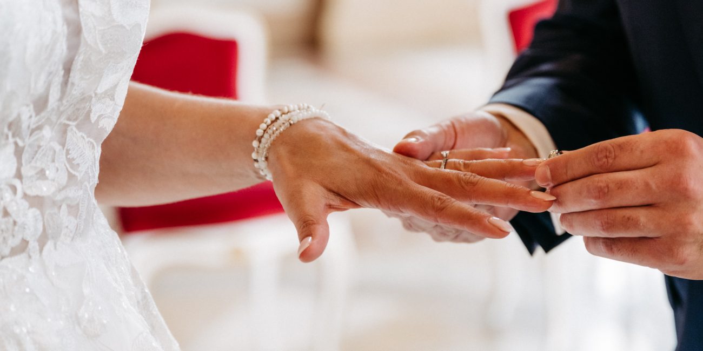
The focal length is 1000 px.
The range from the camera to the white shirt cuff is 65.5 cm.
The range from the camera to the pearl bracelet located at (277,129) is 59.5 cm.
